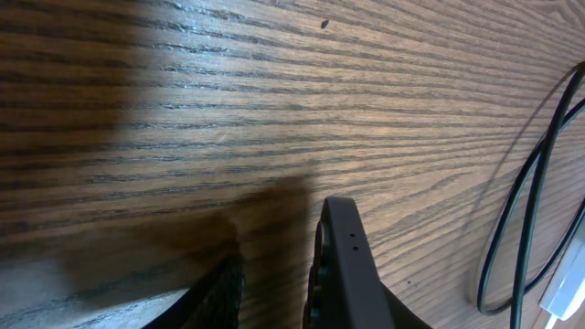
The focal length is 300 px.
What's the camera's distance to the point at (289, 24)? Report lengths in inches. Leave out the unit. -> 3.0
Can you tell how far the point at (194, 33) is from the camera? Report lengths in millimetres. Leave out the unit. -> 66
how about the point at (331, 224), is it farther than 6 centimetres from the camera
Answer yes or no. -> yes
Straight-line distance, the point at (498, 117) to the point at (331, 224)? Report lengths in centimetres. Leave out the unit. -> 12.1
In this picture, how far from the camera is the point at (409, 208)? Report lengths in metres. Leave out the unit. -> 0.137
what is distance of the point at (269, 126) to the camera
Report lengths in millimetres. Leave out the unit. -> 85
